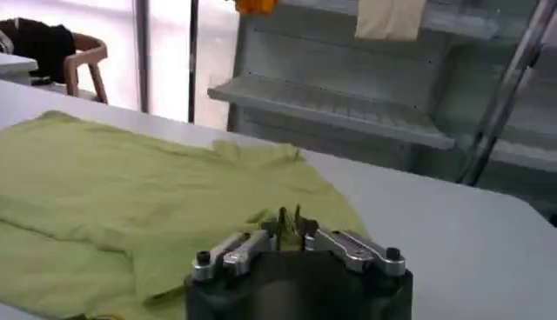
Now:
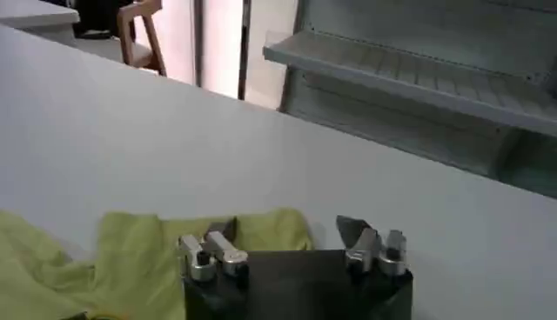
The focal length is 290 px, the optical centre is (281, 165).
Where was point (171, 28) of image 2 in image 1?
[116, 73]
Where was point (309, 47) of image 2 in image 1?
[247, 87]
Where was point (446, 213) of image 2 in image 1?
[336, 179]
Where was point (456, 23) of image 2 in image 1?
[361, 68]
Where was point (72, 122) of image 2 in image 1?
[76, 139]
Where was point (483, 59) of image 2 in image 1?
[384, 94]
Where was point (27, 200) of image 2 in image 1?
[65, 181]
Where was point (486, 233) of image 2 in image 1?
[359, 187]
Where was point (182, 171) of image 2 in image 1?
[165, 164]
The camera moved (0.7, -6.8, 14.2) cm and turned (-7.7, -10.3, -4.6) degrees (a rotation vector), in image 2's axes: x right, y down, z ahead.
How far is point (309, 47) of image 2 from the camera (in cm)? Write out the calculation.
Same point in image 1: (247, 87)
Lens distortion: small
Without the rotation = (247, 87) rotated by (7.7, 10.3, 4.6) degrees = (307, 43)
Disparity in y = 43 − 47 = -4 px, too small to triangulate
Depth ≈ 88.4 cm
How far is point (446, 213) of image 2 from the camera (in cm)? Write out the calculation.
Same point in image 1: (336, 179)
Lens distortion: small
Without the rotation = (336, 179) rotated by (7.7, 10.3, 4.6) degrees = (393, 146)
Disparity in y = 146 − 213 = -67 px
Pixels from centre = 146 − 165 = -19 px
Depth = (focal length × move down − pixels from centre × move ahead) / disparity = (290 × (-6.8) − (-19) × 14.2) / (-67) = (-1972 − (-269.8)) / (-67) = -1702.2 / (-67) = 25.4 cm
